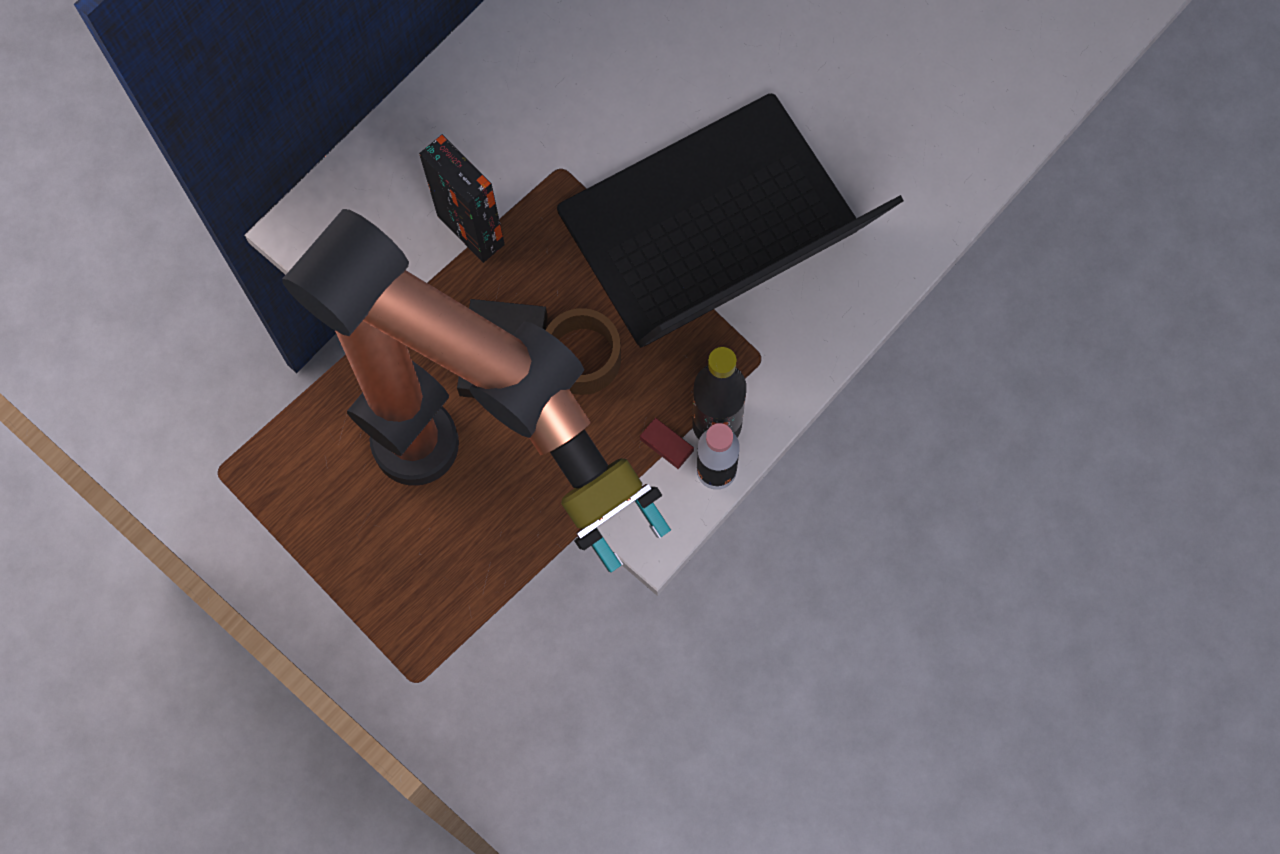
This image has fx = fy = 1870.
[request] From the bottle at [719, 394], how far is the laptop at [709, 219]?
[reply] 0.32 m
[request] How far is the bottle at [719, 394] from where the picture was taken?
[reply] 2.08 m, roughly.
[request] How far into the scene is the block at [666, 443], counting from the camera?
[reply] 2.22 m.
